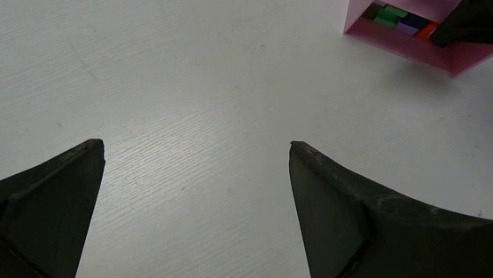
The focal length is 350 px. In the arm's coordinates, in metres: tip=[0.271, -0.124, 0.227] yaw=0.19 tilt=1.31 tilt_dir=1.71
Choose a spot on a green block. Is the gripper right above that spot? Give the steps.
Green block: pixel (400, 12)
Where the gripper would land: (160, 213)
Gap right in the image: about 0.286 m
Gap up in the image: about 0.248 m
Image right, in the arm's axes = (cos(yaw), sin(yaw)) = (cos(0.19), sin(0.19)) = (0.982, 0.189)
Image up, in the arm's axes = (-sin(yaw), cos(yaw)) = (-0.189, 0.982)
Move = gap right * image right + gap up * image up = 0.286 * (0.982, 0.189) + 0.248 * (-0.189, 0.982) = (0.234, 0.298) m
New position = tip + move = (0.271, -0.124) + (0.234, 0.298) = (0.505, 0.174) m
Distance to move = sqrt(0.234^2 + 0.298^2) = 0.379 m
Lined up (within 0.02 m)? 0.379 >= 0.02, so no
